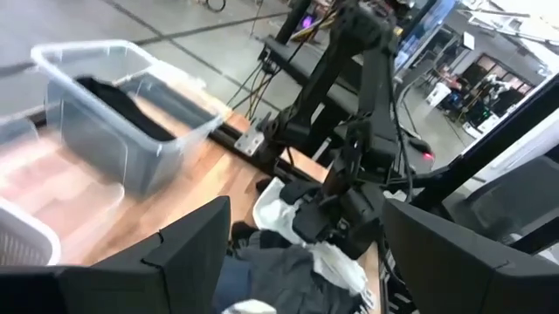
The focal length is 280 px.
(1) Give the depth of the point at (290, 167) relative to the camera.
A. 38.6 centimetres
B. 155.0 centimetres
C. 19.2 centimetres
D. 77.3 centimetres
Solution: D.
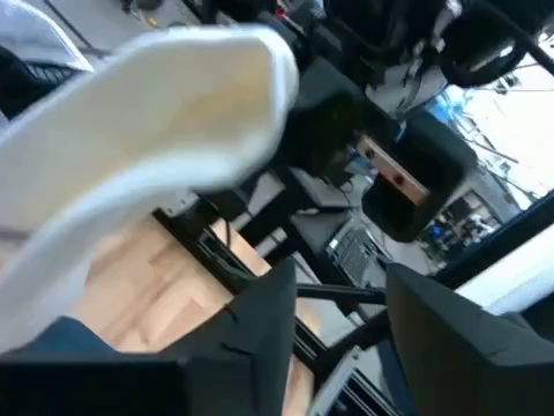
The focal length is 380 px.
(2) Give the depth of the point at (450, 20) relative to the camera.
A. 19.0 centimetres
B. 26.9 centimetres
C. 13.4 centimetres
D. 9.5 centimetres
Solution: A.
